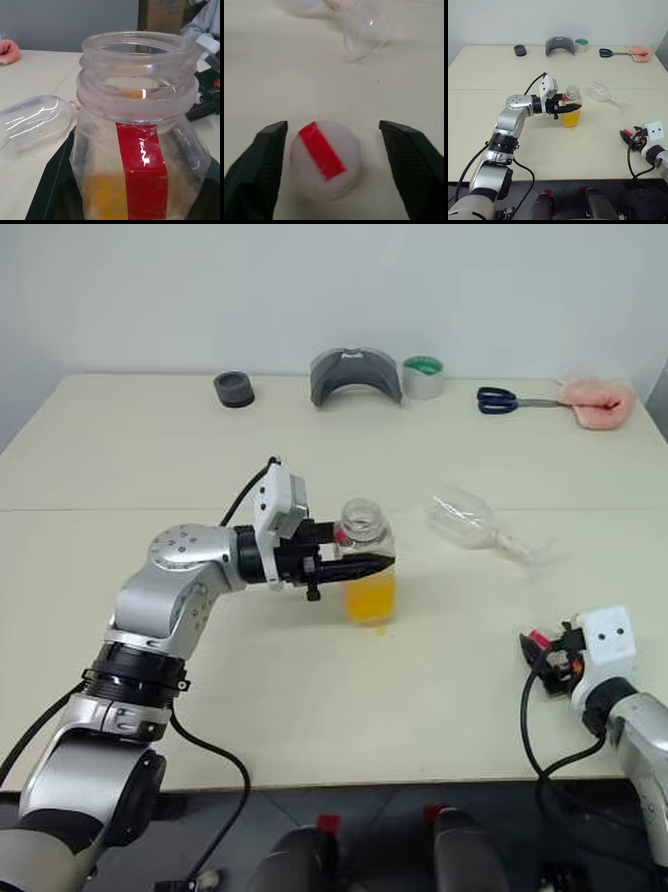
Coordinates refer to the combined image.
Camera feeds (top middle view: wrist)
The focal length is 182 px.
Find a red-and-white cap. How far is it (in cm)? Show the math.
Pixel: (325, 158)
Edge pixels: (290, 160), (360, 160)
Apparent span = 360 − 290 = 70 px
True span ≈ 3.6 cm
Distance from the camera = focal length × true span ÷ apparent span = 182 × 3.6 ÷ 70 = 9.4 cm
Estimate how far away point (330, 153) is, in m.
0.089
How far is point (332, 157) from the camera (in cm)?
8.8
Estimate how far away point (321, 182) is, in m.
0.087
